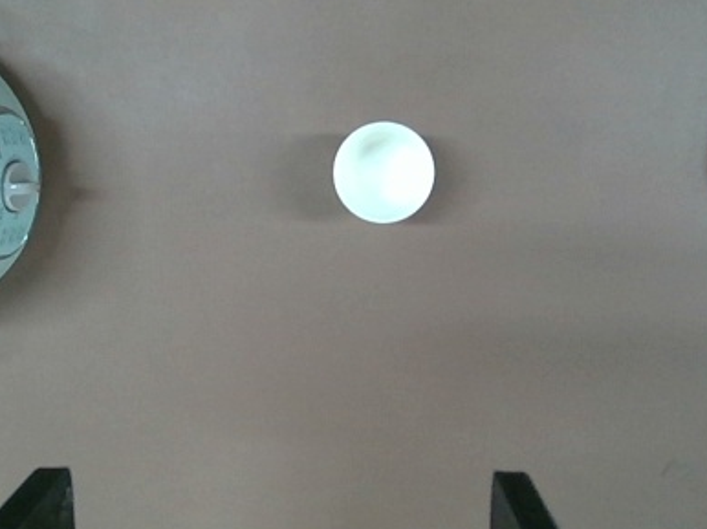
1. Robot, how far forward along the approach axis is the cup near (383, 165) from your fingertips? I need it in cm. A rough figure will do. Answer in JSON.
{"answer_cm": 42}
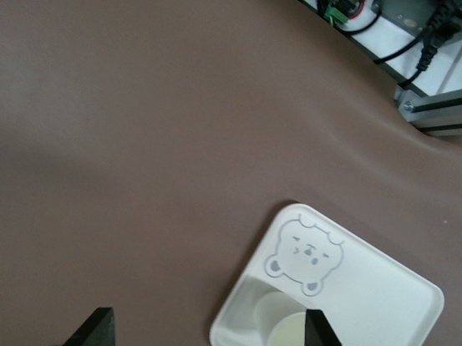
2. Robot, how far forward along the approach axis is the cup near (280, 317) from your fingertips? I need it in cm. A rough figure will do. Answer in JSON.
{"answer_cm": 18}
